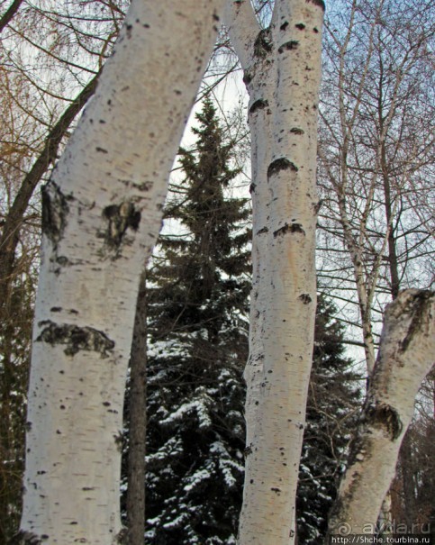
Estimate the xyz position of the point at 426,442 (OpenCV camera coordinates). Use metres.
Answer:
(5.02, 4.09, 12.50)

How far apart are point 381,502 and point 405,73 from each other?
777cm

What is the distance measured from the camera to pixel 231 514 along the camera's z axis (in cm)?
866

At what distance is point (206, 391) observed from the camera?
953 cm

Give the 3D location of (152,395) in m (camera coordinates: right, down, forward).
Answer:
(-1.21, 2.30, 9.71)

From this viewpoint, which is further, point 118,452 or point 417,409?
point 417,409

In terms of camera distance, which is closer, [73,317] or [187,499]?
[73,317]

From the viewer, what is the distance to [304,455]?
30.0 ft

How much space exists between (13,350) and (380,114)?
656 centimetres

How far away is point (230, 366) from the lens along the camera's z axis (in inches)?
360

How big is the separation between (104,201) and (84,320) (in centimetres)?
26

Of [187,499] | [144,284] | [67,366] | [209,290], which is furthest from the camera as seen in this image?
[209,290]

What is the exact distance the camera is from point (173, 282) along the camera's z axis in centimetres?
913

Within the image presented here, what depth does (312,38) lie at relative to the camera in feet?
8.79

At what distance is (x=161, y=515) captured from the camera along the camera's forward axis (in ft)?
28.8

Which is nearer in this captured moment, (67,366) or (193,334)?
(67,366)

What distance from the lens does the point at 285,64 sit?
8.63 feet

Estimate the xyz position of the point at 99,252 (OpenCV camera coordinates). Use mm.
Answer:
(-258, -43, 1139)

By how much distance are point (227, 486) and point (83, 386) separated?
26.9 feet

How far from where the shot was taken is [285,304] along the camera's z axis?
7.64ft

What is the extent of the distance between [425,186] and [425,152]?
513 mm

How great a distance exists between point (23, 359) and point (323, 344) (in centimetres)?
587

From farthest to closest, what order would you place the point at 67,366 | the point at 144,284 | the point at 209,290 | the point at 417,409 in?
the point at 417,409 → the point at 209,290 → the point at 144,284 → the point at 67,366
